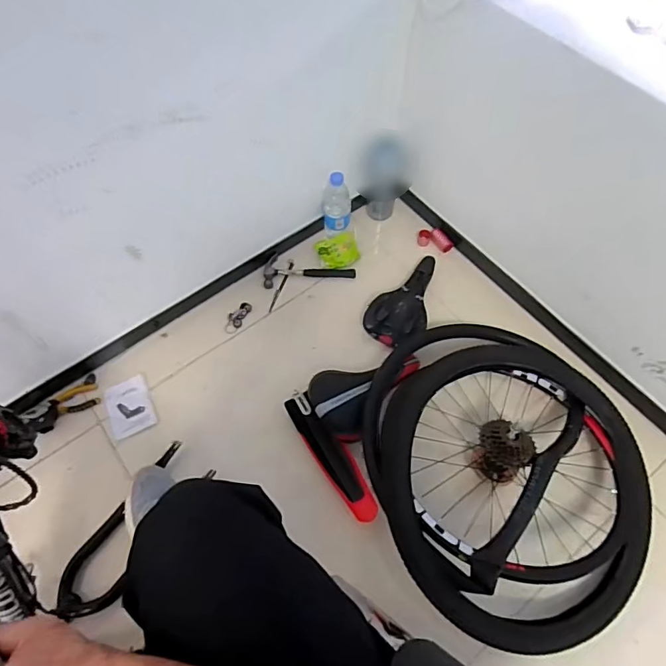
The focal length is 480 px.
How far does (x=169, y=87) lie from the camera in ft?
2.702

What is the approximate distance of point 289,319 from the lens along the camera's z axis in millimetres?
1136

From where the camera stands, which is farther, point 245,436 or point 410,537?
point 245,436

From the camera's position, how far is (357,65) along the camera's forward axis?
3.317 feet

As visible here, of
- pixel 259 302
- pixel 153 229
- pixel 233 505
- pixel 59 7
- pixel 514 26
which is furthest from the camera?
pixel 259 302

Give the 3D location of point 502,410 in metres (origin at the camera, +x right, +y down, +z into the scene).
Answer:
(0.342, 0.157, 0.964)

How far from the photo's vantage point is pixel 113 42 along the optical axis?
2.421 ft

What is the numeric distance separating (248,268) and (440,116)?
1.807 feet

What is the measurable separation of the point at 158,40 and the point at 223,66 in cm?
12.3

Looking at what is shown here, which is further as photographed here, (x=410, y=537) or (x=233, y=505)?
(x=410, y=537)

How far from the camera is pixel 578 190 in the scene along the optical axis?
91.4 cm

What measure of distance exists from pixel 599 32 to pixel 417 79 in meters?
0.352

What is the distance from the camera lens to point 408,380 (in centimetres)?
92.2

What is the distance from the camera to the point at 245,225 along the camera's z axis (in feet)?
3.490

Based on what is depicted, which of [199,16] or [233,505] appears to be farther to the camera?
[199,16]

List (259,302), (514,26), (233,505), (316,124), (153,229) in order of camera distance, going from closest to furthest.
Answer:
(233,505) < (514,26) < (153,229) < (316,124) < (259,302)

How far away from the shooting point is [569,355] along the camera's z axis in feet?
3.575

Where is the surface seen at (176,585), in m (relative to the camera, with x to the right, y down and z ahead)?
(-0.136, 0.218, 0.413)

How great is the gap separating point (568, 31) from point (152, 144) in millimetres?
715

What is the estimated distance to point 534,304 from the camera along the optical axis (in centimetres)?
111.9

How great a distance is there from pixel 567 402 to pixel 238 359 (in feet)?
2.339

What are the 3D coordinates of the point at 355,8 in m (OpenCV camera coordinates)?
(0.044, -0.644, 0.949)

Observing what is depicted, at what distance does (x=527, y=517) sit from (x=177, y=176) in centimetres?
86.5
